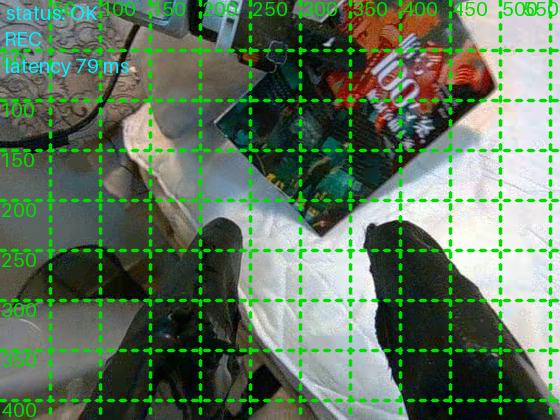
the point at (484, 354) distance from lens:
56 millimeters.
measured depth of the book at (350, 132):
295 millimeters.
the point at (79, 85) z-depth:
469 millimeters.
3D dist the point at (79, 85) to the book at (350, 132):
380 millimeters.
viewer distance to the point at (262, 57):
245 millimeters.
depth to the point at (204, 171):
418 millimeters.
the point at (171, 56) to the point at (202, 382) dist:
356 millimeters.
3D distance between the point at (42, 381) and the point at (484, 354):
318 millimeters.
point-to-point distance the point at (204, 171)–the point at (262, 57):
198 millimeters.
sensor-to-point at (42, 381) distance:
270 millimeters.
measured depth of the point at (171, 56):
356 millimeters.
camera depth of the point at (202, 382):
65 millimeters.
